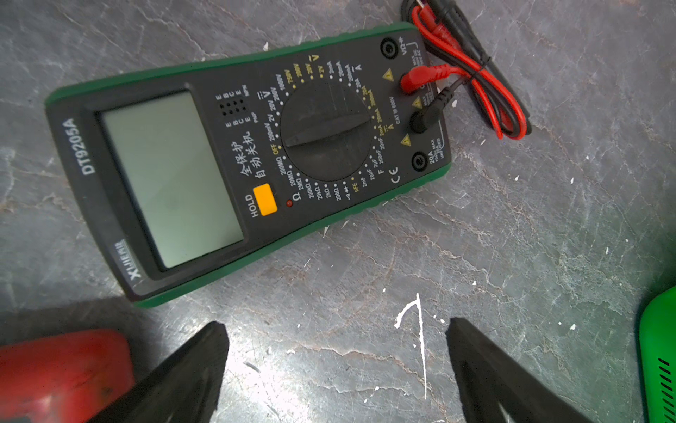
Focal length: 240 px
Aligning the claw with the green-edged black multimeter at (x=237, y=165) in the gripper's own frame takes 4.3 centimeters left and 5.5 centimeters up.
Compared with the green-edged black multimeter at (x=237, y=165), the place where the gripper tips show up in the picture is lower.
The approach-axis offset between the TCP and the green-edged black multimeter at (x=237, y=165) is 3.6 centimeters.
